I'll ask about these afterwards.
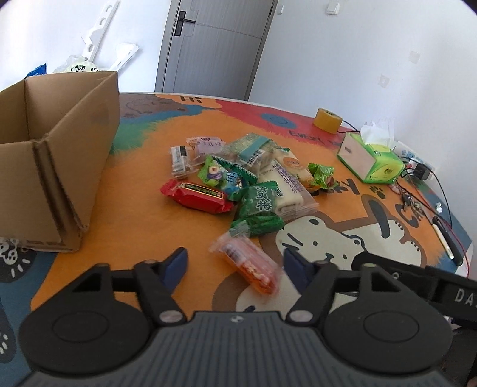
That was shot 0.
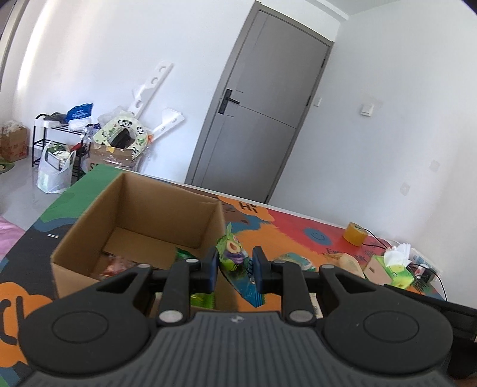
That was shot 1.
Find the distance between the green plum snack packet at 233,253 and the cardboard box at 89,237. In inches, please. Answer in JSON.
{"estimate_in": 6.7}
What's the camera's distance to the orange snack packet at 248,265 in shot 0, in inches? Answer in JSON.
{"estimate_in": 6.1}
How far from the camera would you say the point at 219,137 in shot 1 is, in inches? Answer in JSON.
{"estimate_in": 76.2}
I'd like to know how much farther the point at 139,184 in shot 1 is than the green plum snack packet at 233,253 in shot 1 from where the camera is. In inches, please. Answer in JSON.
{"estimate_in": 6.3}
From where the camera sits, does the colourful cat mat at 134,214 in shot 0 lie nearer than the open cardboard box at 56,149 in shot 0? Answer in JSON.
{"estimate": false}
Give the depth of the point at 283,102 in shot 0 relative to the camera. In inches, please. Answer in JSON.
{"estimate_in": 57.0}
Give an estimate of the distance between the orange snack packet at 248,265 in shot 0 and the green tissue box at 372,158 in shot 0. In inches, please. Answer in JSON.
{"estimate_in": 12.8}
